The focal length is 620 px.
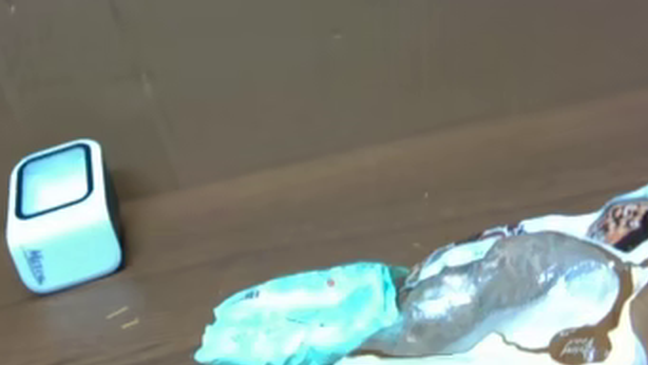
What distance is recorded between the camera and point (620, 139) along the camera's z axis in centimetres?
53.8

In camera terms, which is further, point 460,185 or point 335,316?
point 460,185

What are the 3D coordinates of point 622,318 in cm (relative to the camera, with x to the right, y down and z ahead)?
(12.7, 5.9, 28.5)

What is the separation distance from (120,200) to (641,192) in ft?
1.61

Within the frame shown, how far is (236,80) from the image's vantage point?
1.978ft

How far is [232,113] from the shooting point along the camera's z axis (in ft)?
2.02

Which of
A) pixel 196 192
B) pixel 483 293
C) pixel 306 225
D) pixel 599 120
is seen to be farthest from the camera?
pixel 196 192

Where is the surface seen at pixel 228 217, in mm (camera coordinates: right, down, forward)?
(-88, 32, 561)

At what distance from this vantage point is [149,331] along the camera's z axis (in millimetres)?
430

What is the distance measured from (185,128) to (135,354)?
0.28 metres

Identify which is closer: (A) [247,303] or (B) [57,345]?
(A) [247,303]

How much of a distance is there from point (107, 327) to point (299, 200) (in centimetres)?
20.5

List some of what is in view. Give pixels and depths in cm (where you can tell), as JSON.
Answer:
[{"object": "clear wrapper", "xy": [515, 274]}, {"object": "teal packet", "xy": [295, 322], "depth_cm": 36.7}, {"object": "white barcode scanner", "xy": [67, 213], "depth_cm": 49.4}]

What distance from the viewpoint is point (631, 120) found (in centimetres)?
56.2

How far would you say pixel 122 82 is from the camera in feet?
1.97

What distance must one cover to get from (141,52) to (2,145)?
19.3 centimetres

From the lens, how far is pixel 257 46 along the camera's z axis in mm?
589

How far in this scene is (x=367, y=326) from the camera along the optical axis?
1.142 ft
